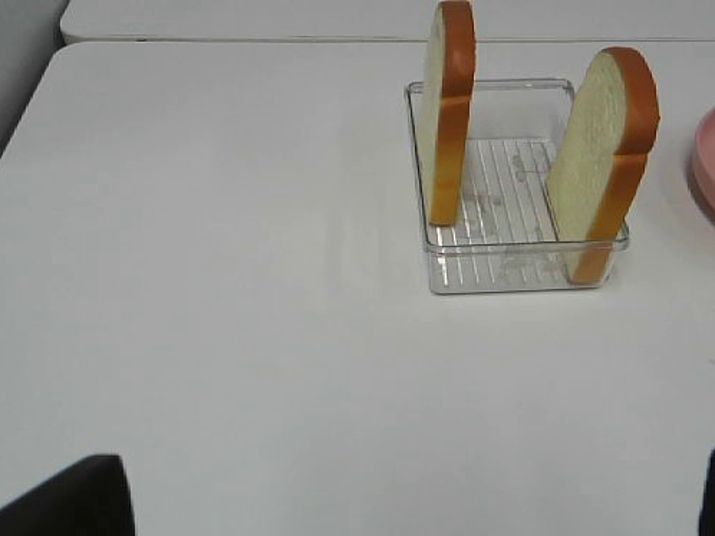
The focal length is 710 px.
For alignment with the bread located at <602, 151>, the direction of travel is right.
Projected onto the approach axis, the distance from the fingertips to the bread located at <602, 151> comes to 34.1 cm.
